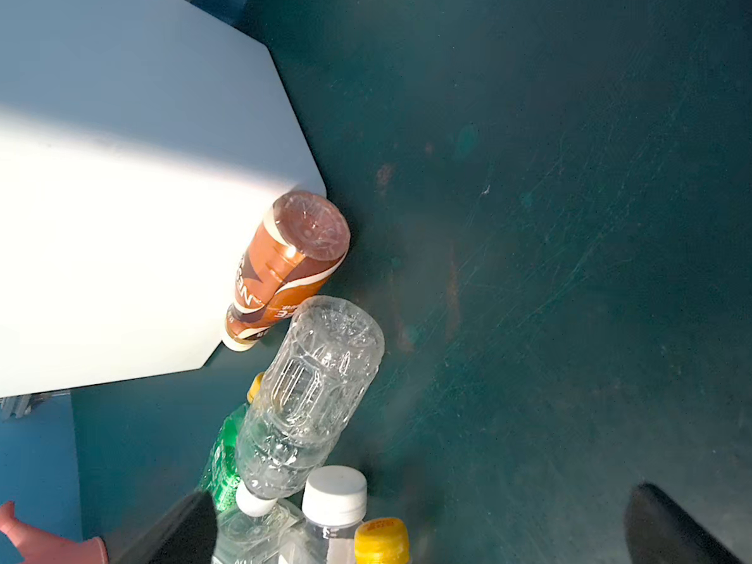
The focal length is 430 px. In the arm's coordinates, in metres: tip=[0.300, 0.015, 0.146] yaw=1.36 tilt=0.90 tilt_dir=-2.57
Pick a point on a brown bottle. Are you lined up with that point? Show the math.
Brown bottle: at (297, 249)
Spot straight below the gripper: (598, 415)
Gap right in the image ≈ -0.158 m
Gap up in the image ≈ 0.084 m
Image right, in the arm's axes = (cos(yaw), sin(yaw)) = (cos(1.36), sin(1.36)) = (0.209, 0.978)
Image up, in the arm's axes = (-sin(yaw), cos(yaw)) = (-0.978, 0.209)
Move = gap right × image right + gap up × image up = -0.158 × (0.209, 0.978) + 0.084 × (-0.978, 0.209) = (-0.115, -0.137) m
Target = tip + move = (0.300, 0.015) + (-0.115, -0.137) = (0.185, -0.122) m
Distance to move = √((-0.115)² + (-0.137)²) = 0.179 m
Lined up (within 0.02 m)? 0.179 ≥ 0.02, so no
